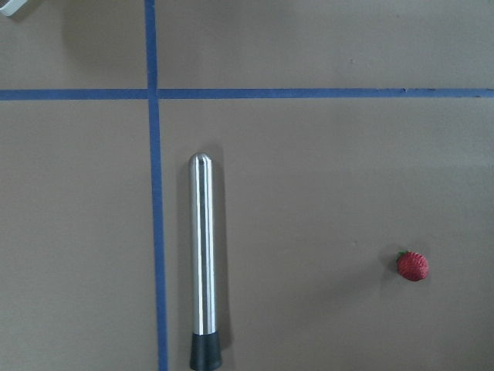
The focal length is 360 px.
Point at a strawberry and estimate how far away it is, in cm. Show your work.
Location: (412, 264)
Edges: (408, 279), (417, 253)
Span in pixels = sqrt((417 - 408)^2 + (279 - 253)^2) = 28 px
Physical span: about 2.9 cm
Depth = focal length * physical span / span in pixels = 360 * 2.9 / 28 = 37.3 cm
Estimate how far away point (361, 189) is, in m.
0.385
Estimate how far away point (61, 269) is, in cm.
34.3
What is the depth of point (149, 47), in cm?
34.8
